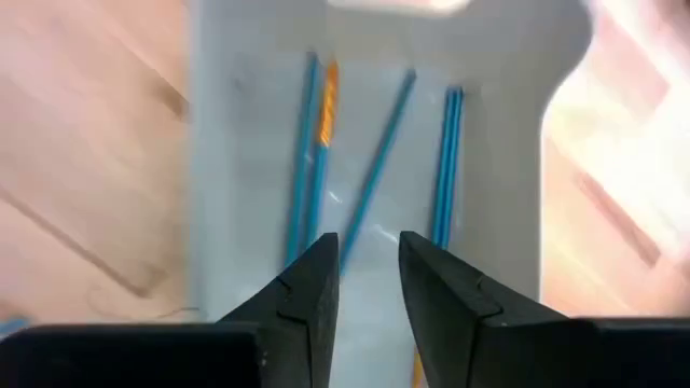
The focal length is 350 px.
Need to align with the white bin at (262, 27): what's my horizontal and vertical correction?
0.051 m to the left; 0.073 m up
if the hand moves 0.04 m straight ahead, does it still fall short of the white bin
Reply YES or NO.
YES
